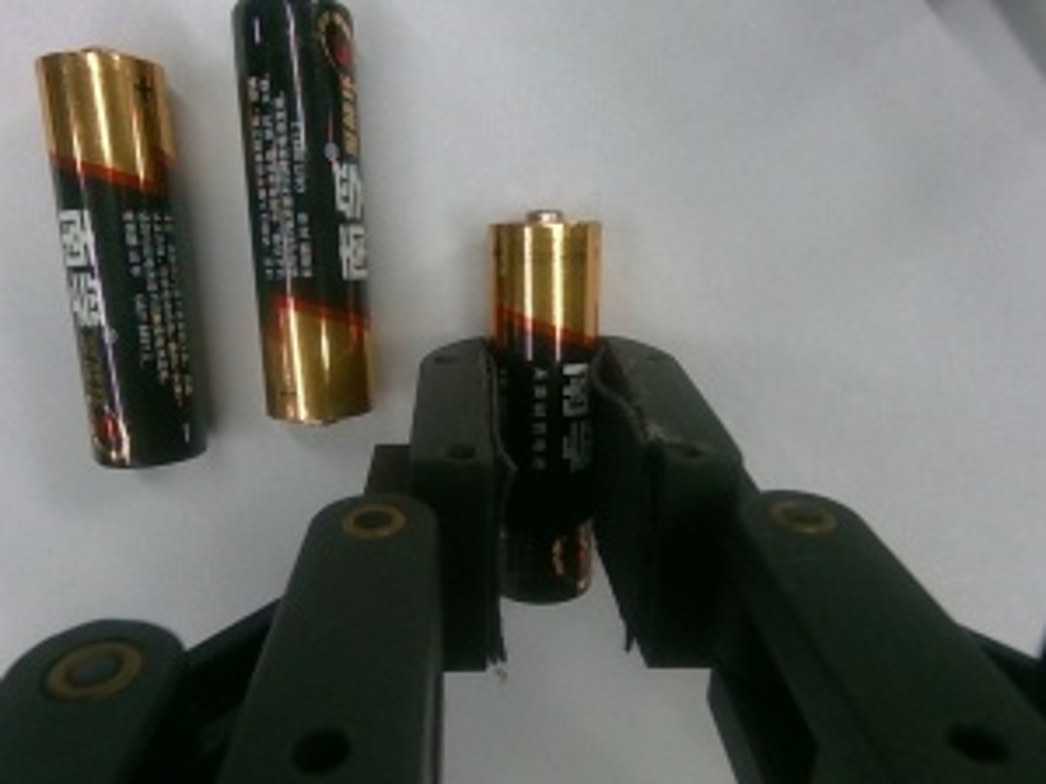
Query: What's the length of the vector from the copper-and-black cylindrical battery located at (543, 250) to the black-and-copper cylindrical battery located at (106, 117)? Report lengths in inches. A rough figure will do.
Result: 2 in
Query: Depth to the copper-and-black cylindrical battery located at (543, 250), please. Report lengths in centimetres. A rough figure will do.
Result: 8 cm
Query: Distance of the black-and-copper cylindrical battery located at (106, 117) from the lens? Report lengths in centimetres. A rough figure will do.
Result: 9 cm
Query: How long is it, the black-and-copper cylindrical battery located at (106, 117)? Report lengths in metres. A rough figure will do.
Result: 0.05 m
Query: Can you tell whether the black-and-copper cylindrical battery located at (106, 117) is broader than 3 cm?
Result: nope
